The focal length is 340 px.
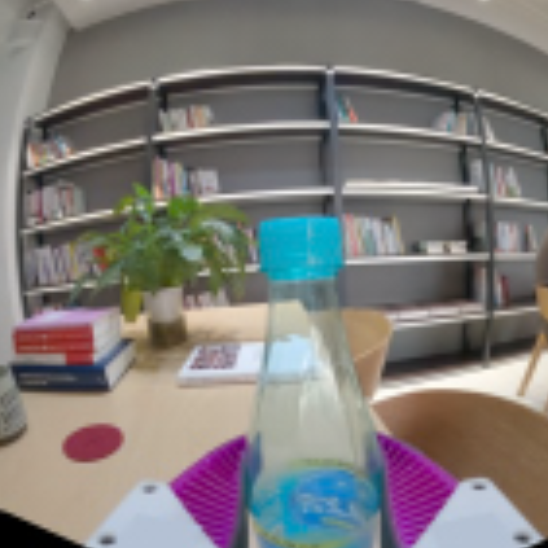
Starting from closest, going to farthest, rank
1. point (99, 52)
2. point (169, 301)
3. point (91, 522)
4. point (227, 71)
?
point (91, 522) → point (169, 301) → point (227, 71) → point (99, 52)

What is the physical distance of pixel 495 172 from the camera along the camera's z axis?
2034mm

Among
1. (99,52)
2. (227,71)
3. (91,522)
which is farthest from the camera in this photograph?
(99,52)

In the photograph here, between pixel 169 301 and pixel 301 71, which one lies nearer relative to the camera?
pixel 169 301

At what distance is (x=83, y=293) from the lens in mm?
2186

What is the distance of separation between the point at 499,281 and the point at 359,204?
120.6 cm

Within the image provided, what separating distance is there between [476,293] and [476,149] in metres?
1.132

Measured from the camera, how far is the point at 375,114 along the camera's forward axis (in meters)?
2.145

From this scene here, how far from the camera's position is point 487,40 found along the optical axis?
2114 millimetres

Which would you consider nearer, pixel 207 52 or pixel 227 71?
pixel 227 71

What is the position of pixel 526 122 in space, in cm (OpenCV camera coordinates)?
(219.9, -144.6, 217.6)

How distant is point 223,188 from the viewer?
84.87 inches

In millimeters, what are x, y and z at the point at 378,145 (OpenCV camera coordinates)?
(707, -909, 2174)

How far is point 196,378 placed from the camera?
1.724 ft

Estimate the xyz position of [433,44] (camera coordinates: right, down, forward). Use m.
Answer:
(1.252, -1.977, 2.114)

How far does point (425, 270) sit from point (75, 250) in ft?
8.000

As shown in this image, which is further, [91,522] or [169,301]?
[169,301]

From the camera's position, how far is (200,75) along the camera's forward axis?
183.4 centimetres

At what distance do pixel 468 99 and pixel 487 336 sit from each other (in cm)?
182.6

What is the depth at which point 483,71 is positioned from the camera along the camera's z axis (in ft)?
7.036

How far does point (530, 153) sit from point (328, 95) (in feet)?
5.398

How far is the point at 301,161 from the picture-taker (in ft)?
7.099

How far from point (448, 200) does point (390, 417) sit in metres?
2.214
